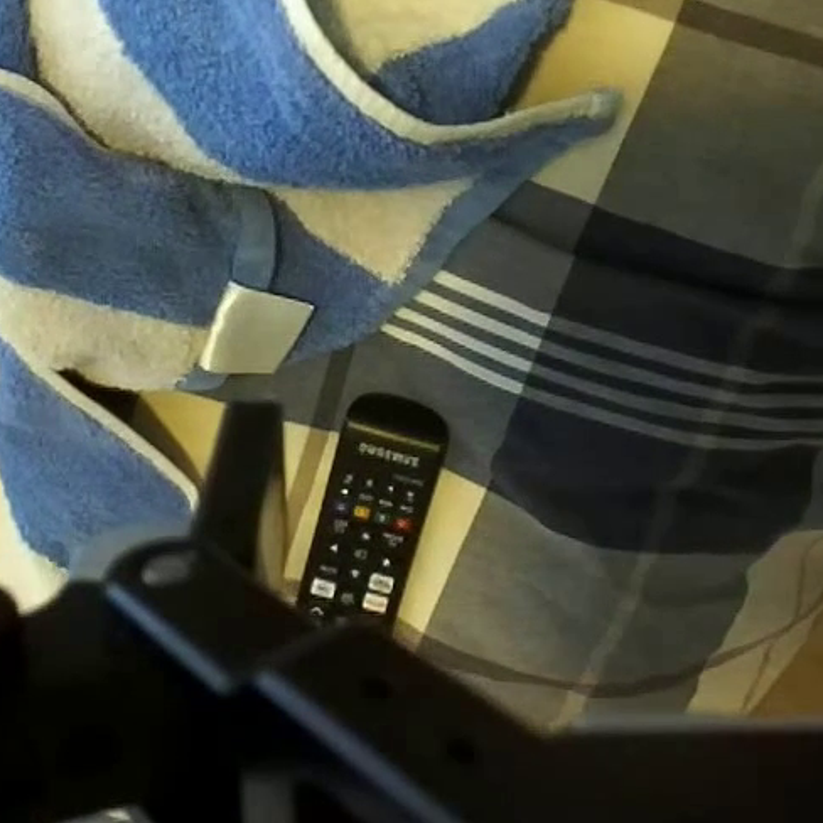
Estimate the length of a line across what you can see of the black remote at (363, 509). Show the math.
Physical size ≈ 4.4 cm
Endpoints: (322, 497), (422, 528)
Size in the image = √((422 − 322)² + (528 − 497)²) = 105 px
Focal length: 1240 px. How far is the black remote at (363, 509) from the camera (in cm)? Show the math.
Depth = focal length × physical size ÷ size in the image = 1240 × 4.4 ÷ 105 = 52.0 cm
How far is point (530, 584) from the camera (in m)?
0.53
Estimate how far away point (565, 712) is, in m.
0.56
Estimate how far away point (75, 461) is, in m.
0.51
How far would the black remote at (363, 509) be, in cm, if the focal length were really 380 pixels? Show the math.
Depth = focal length × physical size ÷ size in the image = 380 × 4.4 ÷ 105 = 15.9 cm
